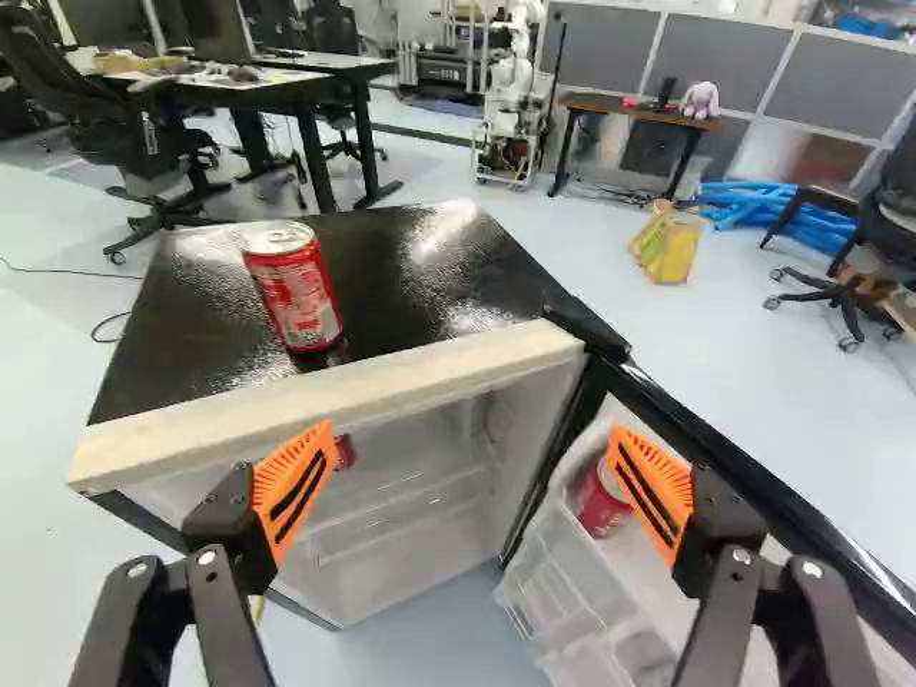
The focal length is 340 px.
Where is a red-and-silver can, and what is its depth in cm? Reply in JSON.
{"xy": [295, 285], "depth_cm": 27.5}
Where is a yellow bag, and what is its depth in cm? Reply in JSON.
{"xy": [664, 245], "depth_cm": 189.5}
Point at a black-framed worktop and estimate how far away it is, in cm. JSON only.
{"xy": [274, 86], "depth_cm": 134.9}
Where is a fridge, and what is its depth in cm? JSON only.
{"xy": [301, 379], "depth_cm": 29.8}
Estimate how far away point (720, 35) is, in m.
2.269
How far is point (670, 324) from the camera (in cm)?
172.0
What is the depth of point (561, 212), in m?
2.603
